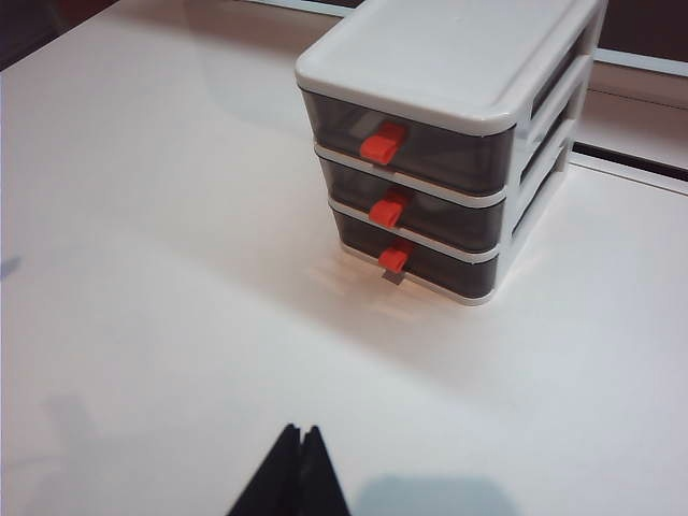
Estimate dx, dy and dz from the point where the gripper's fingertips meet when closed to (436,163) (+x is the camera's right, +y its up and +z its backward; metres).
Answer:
(0.056, 0.087, -0.170)

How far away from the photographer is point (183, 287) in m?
0.396

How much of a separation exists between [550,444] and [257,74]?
50.3 cm

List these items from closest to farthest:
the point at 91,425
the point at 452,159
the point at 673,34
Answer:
the point at 452,159 < the point at 91,425 < the point at 673,34

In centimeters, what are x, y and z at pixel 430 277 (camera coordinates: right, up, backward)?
(5.8, -1.5, -35.1)

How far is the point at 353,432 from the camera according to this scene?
0.987ft

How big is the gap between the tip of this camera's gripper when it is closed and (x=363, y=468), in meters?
0.211

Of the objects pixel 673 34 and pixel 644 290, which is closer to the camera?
pixel 644 290

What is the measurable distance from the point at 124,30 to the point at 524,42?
0.673 m

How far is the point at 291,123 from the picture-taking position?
517mm

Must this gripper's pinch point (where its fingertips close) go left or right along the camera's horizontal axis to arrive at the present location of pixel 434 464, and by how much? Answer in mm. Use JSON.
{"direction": "right", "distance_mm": 58}

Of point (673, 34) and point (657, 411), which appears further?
point (673, 34)

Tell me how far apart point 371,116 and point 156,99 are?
16.47 inches

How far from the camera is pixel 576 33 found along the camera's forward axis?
0.868ft

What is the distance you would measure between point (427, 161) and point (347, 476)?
186 millimetres

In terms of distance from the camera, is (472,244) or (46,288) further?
(46,288)

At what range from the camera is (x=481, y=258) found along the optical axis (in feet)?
0.995

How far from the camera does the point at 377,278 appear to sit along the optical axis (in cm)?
37.2

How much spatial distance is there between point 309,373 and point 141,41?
0.594m

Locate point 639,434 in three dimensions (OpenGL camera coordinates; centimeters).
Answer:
(16.3, -10.0, -27.6)

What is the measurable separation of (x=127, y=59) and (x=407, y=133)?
22.16 inches

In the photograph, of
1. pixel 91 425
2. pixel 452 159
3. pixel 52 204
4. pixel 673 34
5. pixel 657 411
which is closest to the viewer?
pixel 452 159

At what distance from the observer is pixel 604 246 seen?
1.178 ft

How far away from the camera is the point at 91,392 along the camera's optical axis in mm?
347

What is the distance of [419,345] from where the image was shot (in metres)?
0.331

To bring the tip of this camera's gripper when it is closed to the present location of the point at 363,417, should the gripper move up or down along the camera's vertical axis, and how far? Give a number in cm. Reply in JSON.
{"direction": "down", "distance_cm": 6.4}

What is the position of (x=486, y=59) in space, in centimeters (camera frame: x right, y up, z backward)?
(7.1, 10.2, -25.5)
